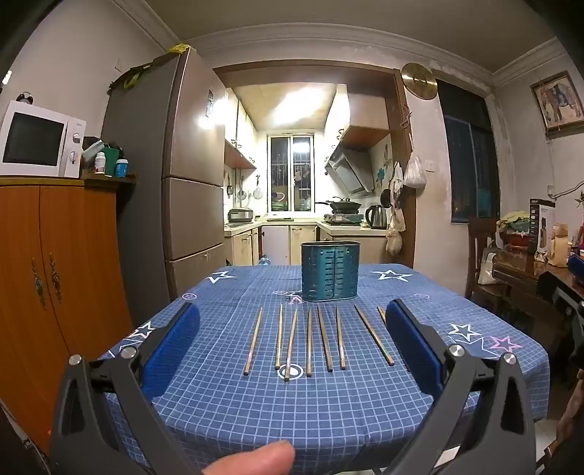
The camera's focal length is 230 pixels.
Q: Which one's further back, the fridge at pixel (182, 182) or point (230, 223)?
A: point (230, 223)
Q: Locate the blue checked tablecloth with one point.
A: (292, 412)
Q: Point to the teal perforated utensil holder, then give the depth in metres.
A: (330, 271), 0.53 m
